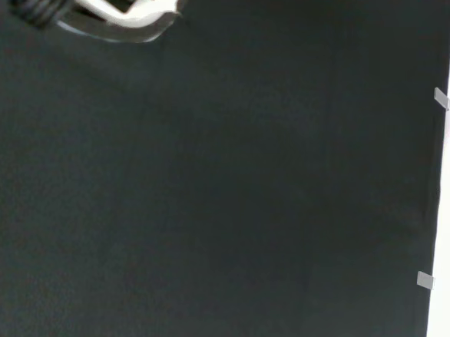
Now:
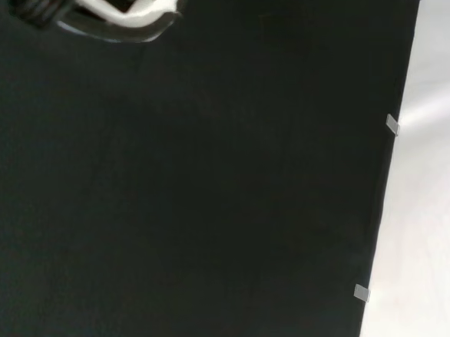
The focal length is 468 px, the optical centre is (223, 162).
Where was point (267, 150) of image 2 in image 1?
[305, 135]
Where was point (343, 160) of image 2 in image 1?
[390, 140]
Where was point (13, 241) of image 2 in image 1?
[49, 246]
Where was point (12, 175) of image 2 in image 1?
[42, 179]
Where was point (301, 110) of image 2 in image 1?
[338, 91]
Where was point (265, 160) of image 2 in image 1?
[304, 147]
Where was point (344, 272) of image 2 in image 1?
[403, 259]
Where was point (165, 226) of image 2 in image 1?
[204, 221]
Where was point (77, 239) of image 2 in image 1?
[113, 240]
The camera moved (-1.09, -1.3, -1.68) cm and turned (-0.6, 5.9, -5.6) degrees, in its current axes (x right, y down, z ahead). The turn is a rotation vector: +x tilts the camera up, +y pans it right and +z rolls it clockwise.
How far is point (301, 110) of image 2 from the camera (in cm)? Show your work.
In image 1: (338, 91)
Lens distortion: small
With the camera's turn undone = (338, 91) rotated by (0.6, -5.9, 5.6) degrees = (295, 97)
Shift in y = 97 - 110 = -13 px
Pixels from centre = 97 - 162 = -65 px
Depth = (focal length * move down - pixels from centre * move ahead) / shift = (468 * (-1.3) - (-65) * (-1.68)) / (-13) = (-608.4 - 109.2) / (-13) = -717.6 / (-13) = 55.2 cm
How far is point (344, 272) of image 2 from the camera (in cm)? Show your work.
In image 1: (403, 259)
Lens distortion: small
With the camera's turn undone = (403, 259) rotated by (0.6, -5.9, 5.6) degrees = (340, 265)
Shift in y = 265 - 272 = -7 px, too small to triangulate
Depth ≈ 65.4 cm
